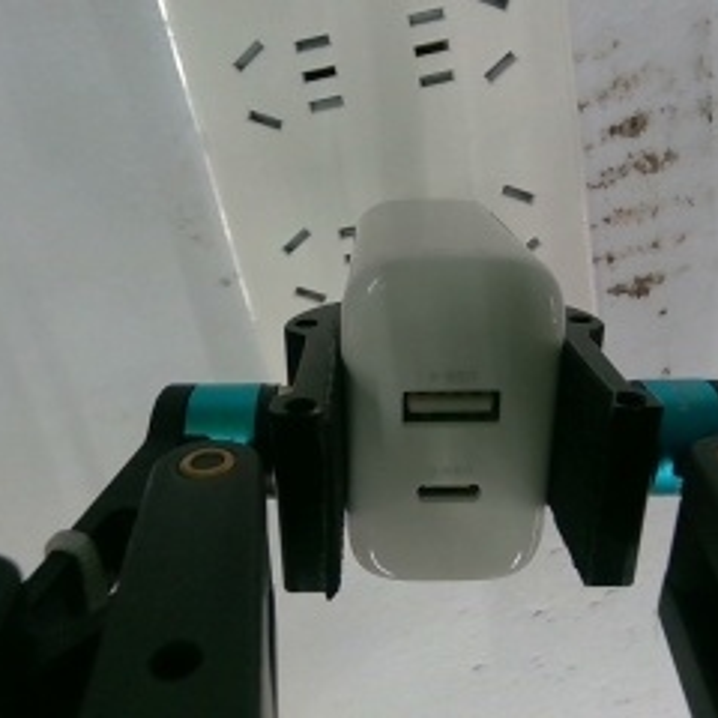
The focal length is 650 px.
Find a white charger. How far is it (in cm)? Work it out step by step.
Pixel: (450, 339)
Endpoints: (348, 390), (554, 390)
Apparent span = 554 − 348 = 206 px
Actual span ≈ 3.0 cm
Distance from the camera = focal length × actual span ÷ apparent span = 650 × 3.0 ÷ 206 = 9.5 cm
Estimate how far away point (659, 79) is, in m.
0.171
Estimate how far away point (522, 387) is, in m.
0.092
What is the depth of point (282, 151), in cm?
15.0
